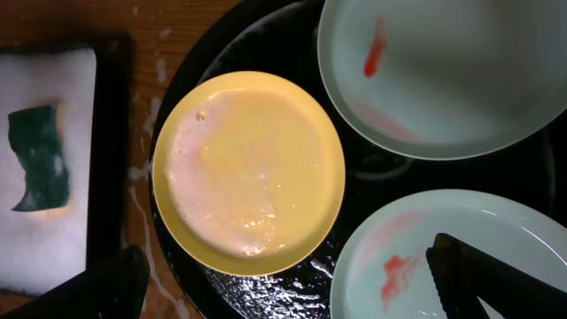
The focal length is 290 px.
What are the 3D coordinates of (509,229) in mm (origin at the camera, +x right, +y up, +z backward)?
(168, -52, -209)

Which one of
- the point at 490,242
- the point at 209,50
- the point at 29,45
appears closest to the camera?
the point at 490,242

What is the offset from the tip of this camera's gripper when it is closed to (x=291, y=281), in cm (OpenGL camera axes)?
(0.9, -7.8, -16.7)

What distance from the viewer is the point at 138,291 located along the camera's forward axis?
0.090 meters

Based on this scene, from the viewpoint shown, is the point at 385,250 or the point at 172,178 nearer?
the point at 385,250

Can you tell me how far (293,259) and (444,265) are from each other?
175 mm

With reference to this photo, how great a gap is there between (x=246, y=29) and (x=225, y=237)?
202 mm

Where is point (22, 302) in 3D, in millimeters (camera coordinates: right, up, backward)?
(-303, -169, -335)

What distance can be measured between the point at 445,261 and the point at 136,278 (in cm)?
9.5

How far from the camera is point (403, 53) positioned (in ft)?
0.753

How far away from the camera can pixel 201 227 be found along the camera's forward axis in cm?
28.4

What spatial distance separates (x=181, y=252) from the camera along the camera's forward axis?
283 mm

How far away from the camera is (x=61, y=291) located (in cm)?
6.5

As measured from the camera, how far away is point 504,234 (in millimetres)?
211

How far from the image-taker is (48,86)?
1.049 ft

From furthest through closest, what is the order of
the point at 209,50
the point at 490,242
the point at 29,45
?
1. the point at 29,45
2. the point at 209,50
3. the point at 490,242

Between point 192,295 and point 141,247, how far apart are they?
0.084 meters

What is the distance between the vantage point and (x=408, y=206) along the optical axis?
0.225 meters

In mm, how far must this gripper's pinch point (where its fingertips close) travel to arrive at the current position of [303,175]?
168

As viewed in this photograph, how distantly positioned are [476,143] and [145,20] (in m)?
0.343

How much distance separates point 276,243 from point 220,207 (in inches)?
2.56

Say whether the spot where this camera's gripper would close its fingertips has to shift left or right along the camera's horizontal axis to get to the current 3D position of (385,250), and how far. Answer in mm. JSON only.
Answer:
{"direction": "right", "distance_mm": 86}

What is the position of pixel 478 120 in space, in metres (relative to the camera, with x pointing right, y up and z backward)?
(0.148, 0.029, -0.214)

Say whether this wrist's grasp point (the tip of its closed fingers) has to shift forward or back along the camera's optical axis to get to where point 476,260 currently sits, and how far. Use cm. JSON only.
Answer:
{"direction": "back", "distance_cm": 2.1}

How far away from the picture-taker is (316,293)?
25.6 cm

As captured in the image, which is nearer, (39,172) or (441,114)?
(441,114)
